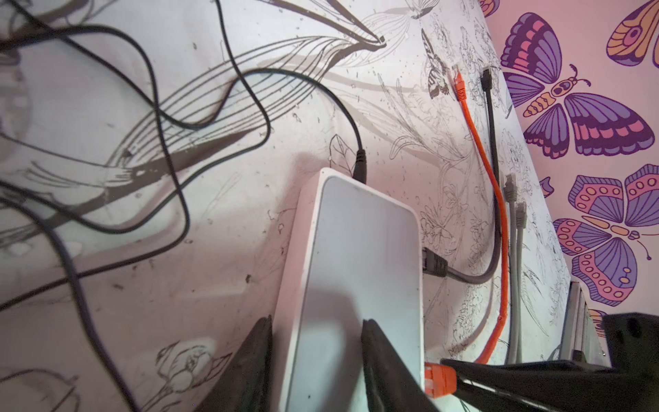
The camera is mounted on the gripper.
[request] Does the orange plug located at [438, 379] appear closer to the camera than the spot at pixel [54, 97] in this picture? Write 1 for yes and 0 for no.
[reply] 0
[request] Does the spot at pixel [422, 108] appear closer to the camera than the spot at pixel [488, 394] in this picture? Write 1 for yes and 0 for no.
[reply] 0
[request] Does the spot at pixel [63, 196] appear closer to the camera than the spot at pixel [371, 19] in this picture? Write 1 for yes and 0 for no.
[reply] 1
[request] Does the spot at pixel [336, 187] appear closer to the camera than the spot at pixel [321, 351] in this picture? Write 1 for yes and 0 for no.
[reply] 0
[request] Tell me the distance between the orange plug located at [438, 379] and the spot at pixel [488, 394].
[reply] 0.027 m
